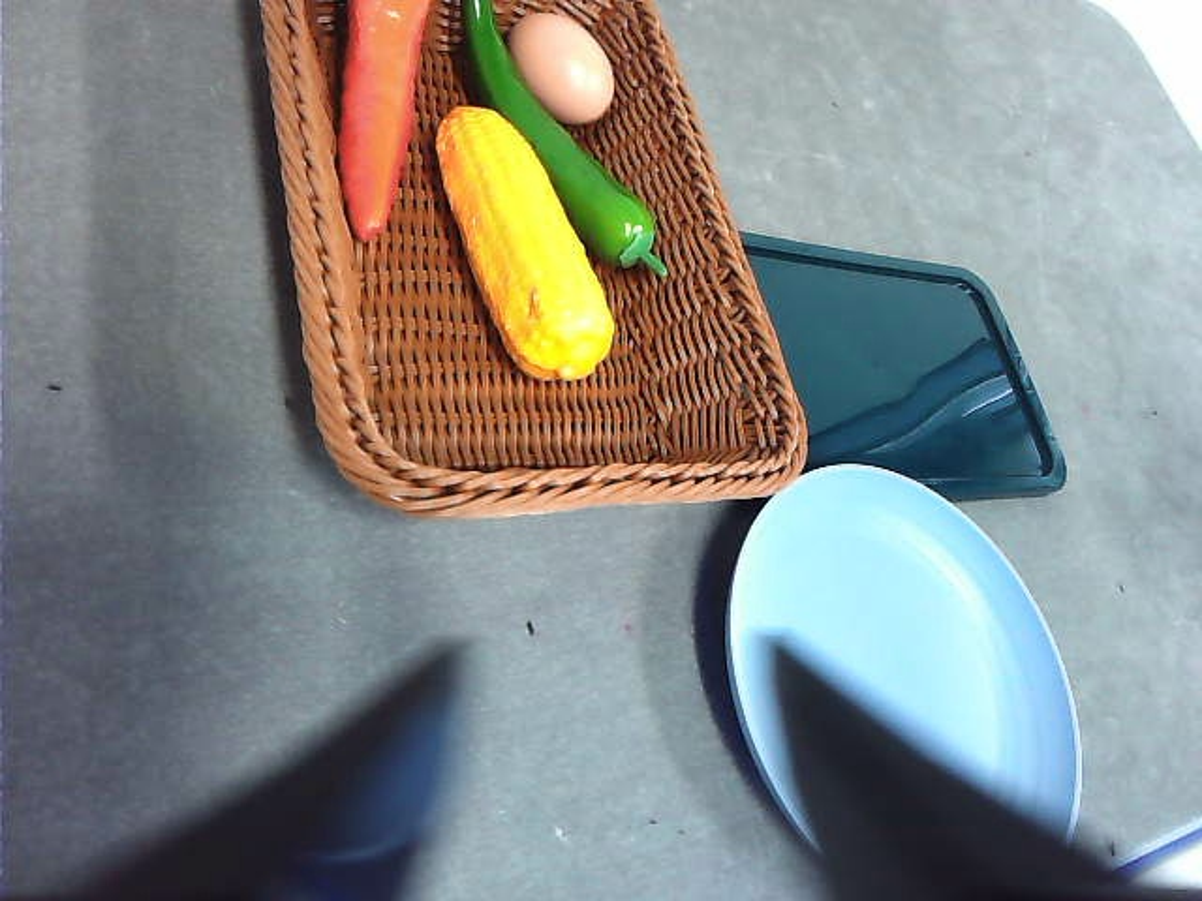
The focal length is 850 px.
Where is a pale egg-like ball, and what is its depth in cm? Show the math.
Position in the image: (560, 64)
Endpoints: (532, 88), (596, 42)
Size in the image = √((596 − 532)² + (88 − 42)²) = 79 px
Actual size ≈ 4.0 cm
Depth = focal length × actual size ÷ size in the image = 850 × 4.0 ÷ 79 = 43.0 cm
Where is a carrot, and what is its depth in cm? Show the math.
Position in the image: (380, 104)
Endpoints: (342, 112), (414, 123)
Size in the image = √((414 − 342)² + (123 − 112)²) = 73 px
Actual size ≈ 3.0 cm
Depth = focal length × actual size ÷ size in the image = 850 × 3.0 ÷ 73 = 34.9 cm
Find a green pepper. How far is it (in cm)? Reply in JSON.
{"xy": [566, 158], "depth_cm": 39.4}
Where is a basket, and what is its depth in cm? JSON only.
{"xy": [547, 402], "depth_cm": 36.6}
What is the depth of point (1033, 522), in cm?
51.2
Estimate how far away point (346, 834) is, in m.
0.077
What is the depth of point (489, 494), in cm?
27.5
